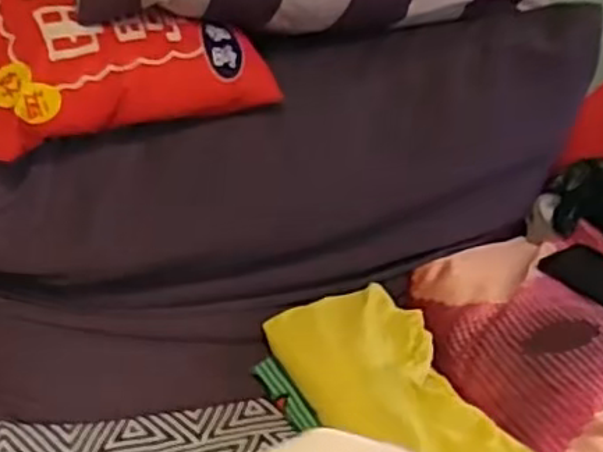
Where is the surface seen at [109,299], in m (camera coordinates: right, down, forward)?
(-0.235, 0.090, 0.972)

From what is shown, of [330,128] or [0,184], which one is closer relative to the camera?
[0,184]

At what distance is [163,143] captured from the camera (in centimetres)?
96.6

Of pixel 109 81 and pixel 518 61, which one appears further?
pixel 518 61

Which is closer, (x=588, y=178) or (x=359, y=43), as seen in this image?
(x=359, y=43)

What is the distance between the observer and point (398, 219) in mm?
1074

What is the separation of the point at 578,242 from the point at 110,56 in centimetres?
67.4

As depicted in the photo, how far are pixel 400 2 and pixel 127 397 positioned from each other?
1.914ft

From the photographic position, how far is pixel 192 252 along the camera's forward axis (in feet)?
3.262

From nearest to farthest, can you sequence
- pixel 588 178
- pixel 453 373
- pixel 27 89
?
pixel 27 89 → pixel 453 373 → pixel 588 178

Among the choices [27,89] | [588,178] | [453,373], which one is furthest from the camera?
[588,178]

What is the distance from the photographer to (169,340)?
985mm

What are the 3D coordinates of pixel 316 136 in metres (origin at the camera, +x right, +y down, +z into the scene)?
(0.016, -0.111, 1.044)

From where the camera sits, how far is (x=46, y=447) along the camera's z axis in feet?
2.941

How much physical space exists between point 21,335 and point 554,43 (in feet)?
2.447

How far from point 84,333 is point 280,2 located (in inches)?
17.89

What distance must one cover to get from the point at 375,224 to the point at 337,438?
698 mm

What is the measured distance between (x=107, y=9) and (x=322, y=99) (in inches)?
11.22

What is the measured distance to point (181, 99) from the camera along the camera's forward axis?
94.3cm

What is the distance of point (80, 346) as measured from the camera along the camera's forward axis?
0.958 meters

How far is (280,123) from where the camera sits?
1026 mm

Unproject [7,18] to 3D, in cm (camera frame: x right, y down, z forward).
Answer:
(-34.4, -24.4, 93.3)

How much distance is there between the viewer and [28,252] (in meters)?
0.935
